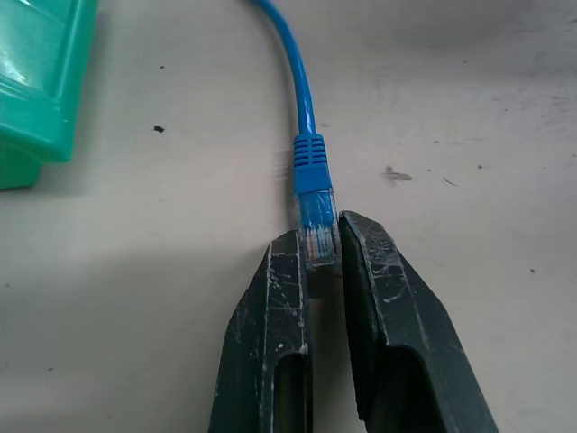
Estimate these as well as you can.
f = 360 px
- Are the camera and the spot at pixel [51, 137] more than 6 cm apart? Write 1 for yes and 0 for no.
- 1
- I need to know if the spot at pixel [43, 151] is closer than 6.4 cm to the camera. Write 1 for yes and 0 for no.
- 0
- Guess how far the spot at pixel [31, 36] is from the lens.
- From the look of it, the spot at pixel [31, 36] is 9.9 cm from the camera.
